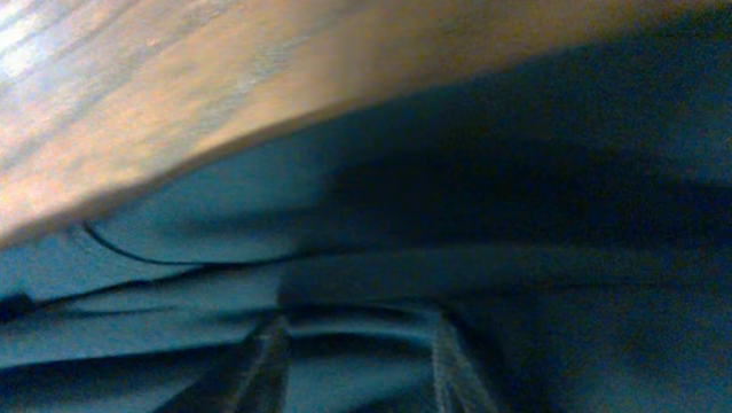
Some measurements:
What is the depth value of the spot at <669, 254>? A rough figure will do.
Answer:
approximately 9 centimetres
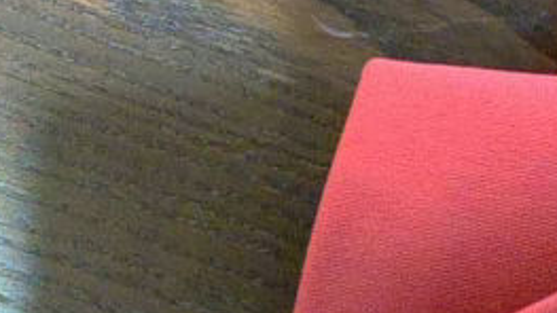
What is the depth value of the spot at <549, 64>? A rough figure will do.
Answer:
approximately 12 centimetres
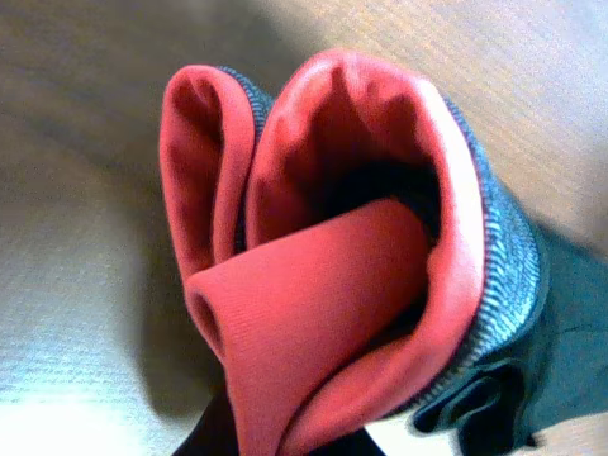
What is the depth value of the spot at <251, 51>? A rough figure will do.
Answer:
approximately 16 centimetres
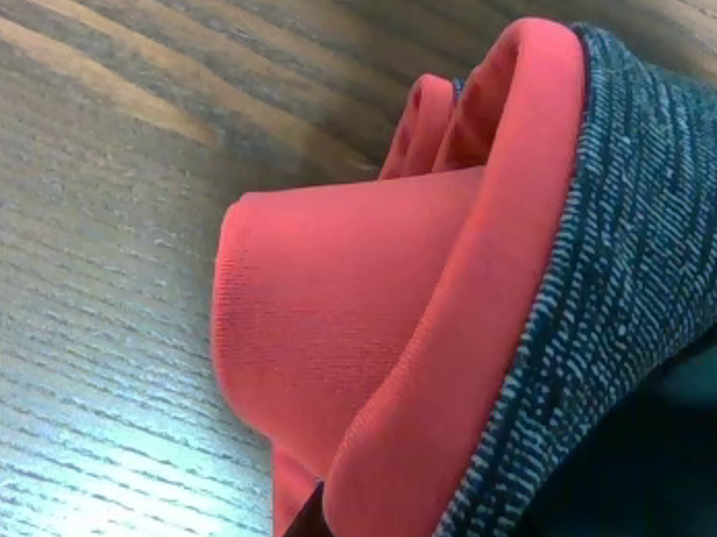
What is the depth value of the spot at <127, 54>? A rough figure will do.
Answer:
approximately 17 centimetres
